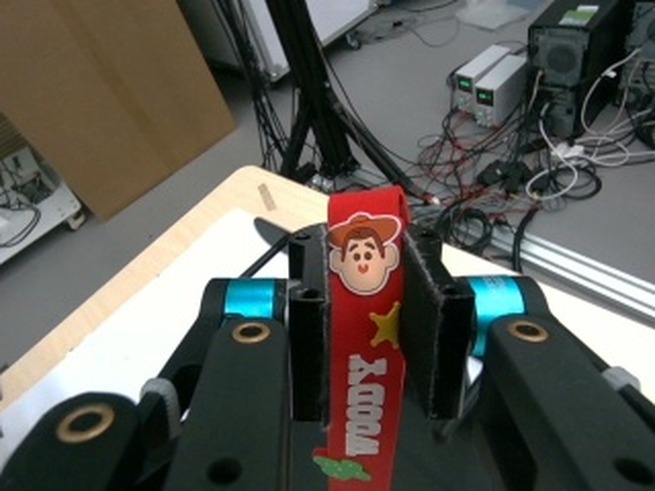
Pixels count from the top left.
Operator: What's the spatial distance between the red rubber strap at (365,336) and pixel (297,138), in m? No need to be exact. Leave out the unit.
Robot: 1.32
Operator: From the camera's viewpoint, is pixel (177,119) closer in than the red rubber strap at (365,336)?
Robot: no
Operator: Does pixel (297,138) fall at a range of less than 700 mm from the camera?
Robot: no
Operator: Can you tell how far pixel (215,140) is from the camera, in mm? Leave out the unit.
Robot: 1995
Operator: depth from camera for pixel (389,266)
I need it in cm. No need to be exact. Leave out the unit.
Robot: 10
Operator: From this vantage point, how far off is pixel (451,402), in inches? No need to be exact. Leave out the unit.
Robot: 3
